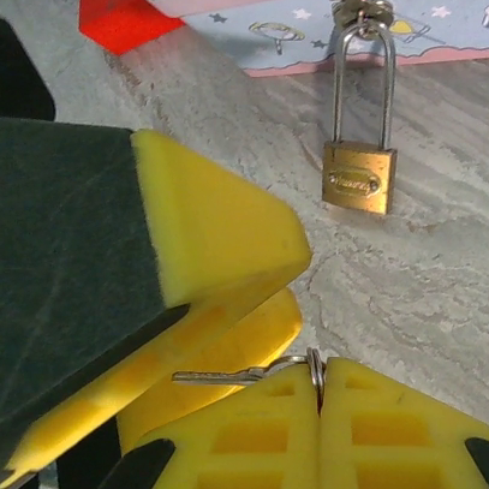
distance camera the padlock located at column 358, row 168 ~186 mm
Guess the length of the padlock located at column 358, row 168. ~72 mm
